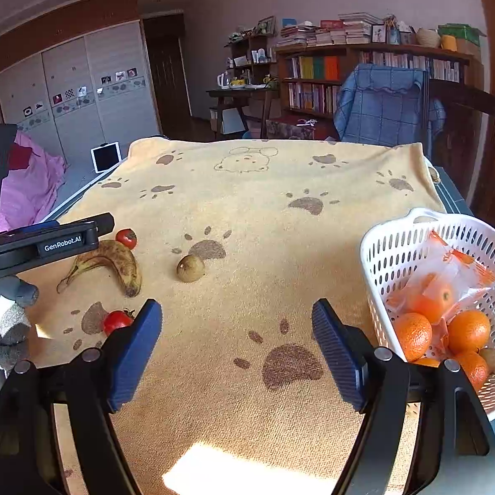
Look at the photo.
width of the kiwi at <191, 268> = 2.9 cm.
spatial distance the banana at <111, 260> to the kiwi at <191, 268> = 9.8 cm.
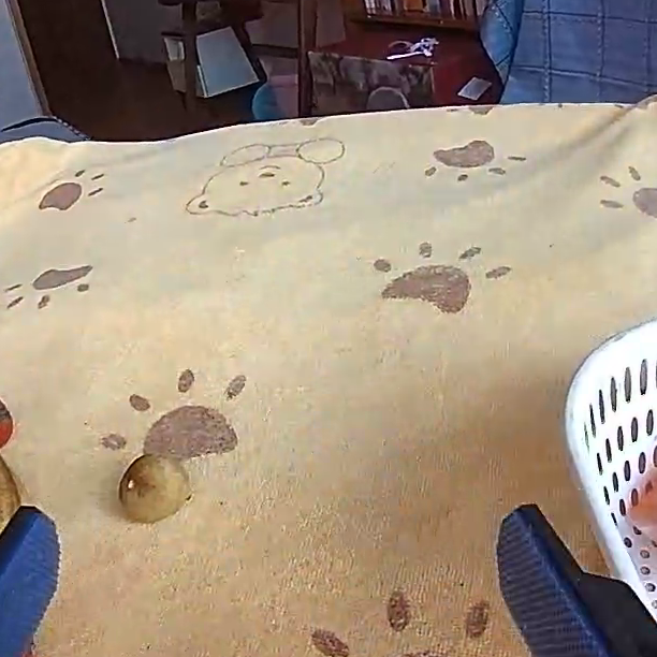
width of the lone brown fruit at <154, 487> = 2.9 cm.
spatial distance the yellow paw-print blanket at <334, 283> to the lone brown fruit at <154, 487> = 15.9 cm.
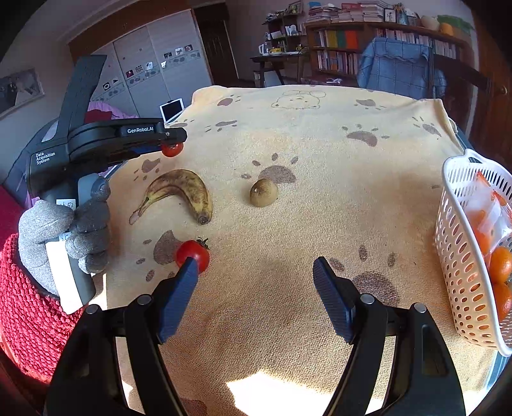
width of the small brown fruit at <263, 193> = 3.0 cm.
spatial distance the small brown fruit at <263, 193> to the spotted banana at <182, 192> = 9.1 cm.
